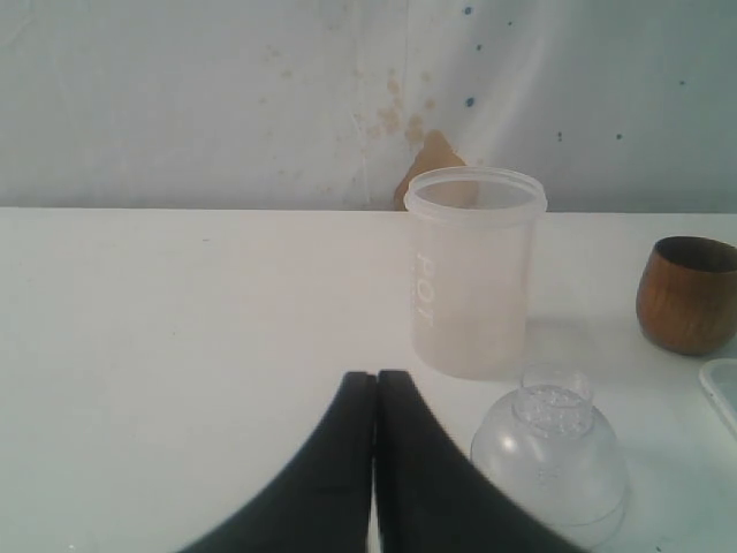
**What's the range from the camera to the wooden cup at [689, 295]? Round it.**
41 cm.

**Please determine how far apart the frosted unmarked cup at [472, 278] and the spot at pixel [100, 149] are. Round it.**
55 cm.

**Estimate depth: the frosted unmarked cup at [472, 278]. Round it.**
37 cm.

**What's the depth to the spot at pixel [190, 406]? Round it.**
40 cm.

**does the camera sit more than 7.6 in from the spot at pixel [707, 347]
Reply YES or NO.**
YES.

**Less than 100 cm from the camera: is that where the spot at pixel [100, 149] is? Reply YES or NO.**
YES.

